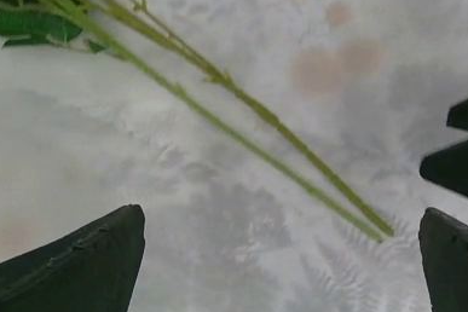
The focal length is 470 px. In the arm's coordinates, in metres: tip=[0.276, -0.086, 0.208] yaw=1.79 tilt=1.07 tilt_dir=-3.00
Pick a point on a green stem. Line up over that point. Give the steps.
Green stem: pixel (56, 1)
Spot straight below the gripper: (242, 234)
Offset right in the image ≈ -0.135 m
Offset up in the image ≈ 0.157 m
Image right, in the arm's axes = (cos(yaw), sin(yaw)) = (cos(1.79), sin(1.79)) = (-0.217, 0.976)
Image up, in the arm's axes = (-sin(yaw), cos(yaw)) = (-0.976, -0.217)
Move = offset right * image right + offset up * image up = -0.135 * (-0.217, 0.976) + 0.157 * (-0.976, -0.217) = (-0.124, -0.166) m
Goal = tip + move = (0.276, -0.086) + (-0.124, -0.166) = (0.152, -0.252) m
Distance to move = sqrt((-0.124)^2 + (-0.166)^2) = 0.207 m
Lined up before moving (within 0.02 m)? 0.207 >= 0.02, so no
